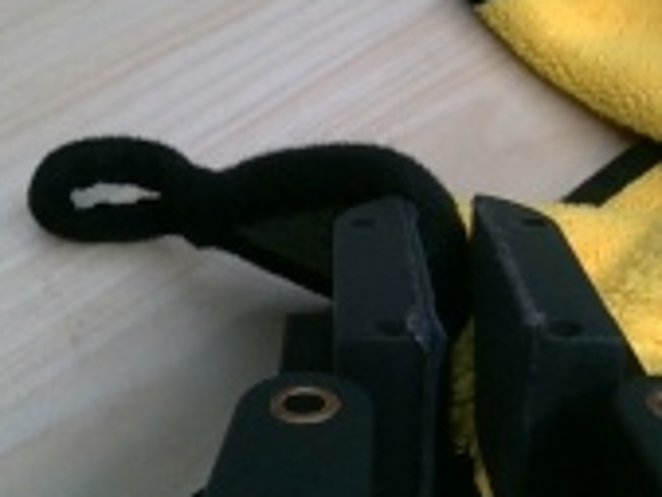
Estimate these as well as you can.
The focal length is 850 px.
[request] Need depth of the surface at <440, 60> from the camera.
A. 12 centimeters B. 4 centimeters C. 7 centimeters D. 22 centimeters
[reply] D
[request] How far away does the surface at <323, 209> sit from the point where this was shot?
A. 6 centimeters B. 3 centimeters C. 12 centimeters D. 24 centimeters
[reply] C
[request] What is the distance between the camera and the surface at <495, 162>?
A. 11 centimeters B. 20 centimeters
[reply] B
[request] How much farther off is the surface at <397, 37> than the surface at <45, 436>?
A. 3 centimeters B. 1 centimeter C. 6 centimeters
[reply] C
